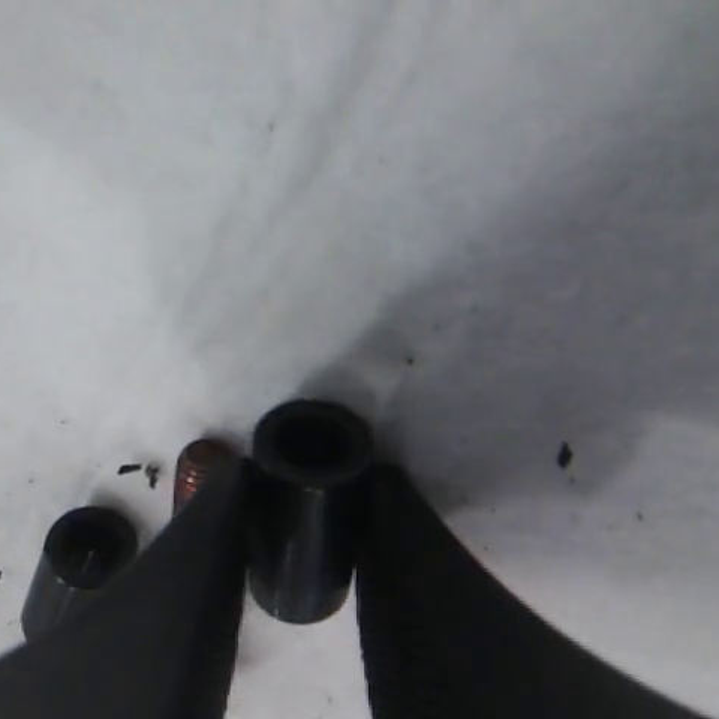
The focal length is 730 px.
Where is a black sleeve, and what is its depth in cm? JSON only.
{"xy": [306, 514], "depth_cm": 10.1}
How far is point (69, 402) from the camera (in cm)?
13.5
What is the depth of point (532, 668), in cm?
6.6
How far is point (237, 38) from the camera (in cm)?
8.6
